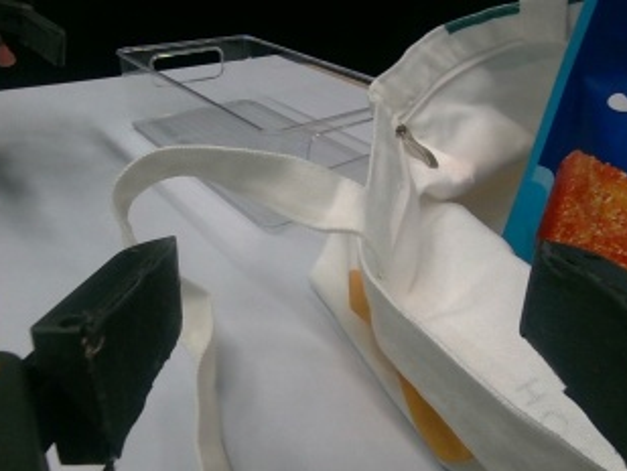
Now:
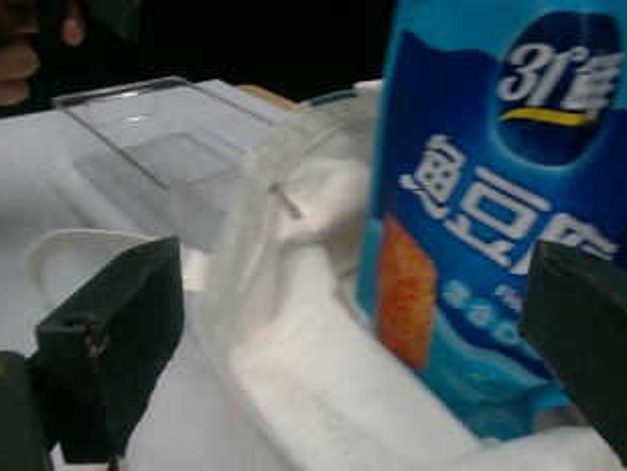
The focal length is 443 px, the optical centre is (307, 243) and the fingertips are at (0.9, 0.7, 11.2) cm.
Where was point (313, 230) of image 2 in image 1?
[455, 181]
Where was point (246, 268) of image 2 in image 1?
[394, 216]
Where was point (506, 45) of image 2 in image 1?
out of view
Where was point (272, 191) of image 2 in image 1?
[400, 134]
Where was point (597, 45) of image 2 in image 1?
out of view
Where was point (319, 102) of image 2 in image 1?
[459, 26]
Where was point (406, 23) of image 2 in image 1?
out of view
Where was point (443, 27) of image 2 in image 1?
out of view
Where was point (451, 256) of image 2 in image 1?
out of view
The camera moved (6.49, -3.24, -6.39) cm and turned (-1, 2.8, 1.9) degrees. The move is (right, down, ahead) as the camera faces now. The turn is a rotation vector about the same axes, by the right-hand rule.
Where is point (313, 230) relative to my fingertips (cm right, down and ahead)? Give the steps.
Match in image 1: (455, 181)
Lens distortion: small
Without the rotation = (455, 181) rotated by (1, -2.8, -1.9) degrees = (429, 170)
Disparity in x = 429 − 313 = 116 px
Pixels from centre = 429 − 307 = 122 px
Depth = (focal length × move right − pixels from centre × move ahead) / disparity = (443 × 6.49 − 122 × (-6.39)) / 116 = (2875.07 − (-779.58)) / 116 = 3654.65 / 116 = 31.5 cm
Right of the camera = (x − centre x) × depth / focal length = (313 − 307) × 31.5 / 443 = 0.4 cm
Down from the camera = (y − centre y) × depth / focal length = (230 − 243) × 31.5 / 443 = -0.9 cm
Offset = (right, down, depth) − fingertips = (0.4, -0.9, 31.5) − (0.9, 0.7, 11.2) = (-0.5, -1.6, 20.3) cm
Between the fingers? no
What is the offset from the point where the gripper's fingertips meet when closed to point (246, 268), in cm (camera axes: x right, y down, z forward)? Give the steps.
Match in image 1: (394, 216)
Lens distortion: small
Without the rotation = (394, 216) rotated by (1, -2.8, -1.9) degrees = (371, 206)
Disparity in x = 371 − 246 = 125 px
Pixels from centre = 371 − 307 = 64 px
Depth = (focal length × move right − pixels from centre × move ahead) / disparity = (443 × 6.49 − 64 × (-6.39)) / 125 = (2875.07 − (-408.96)) / 125 = 3284.03 / 125 = 26.3 cm
Right of the camera = (x − centre x) × depth / focal length = (246 − 307) × 26.3 / 443 = -3.6 cm
Down from the camera = (y − centre y) × depth / focal length = (268 − 243) × 26.3 / 443 = 1.5 cm
Offset = (right, down, depth) − fingertips = (-3.6, 1.5, 26.3) − (0.9, 0.7, 11.2) = (-4.5, 0.8, 15.1) cm
Between the fingers? no
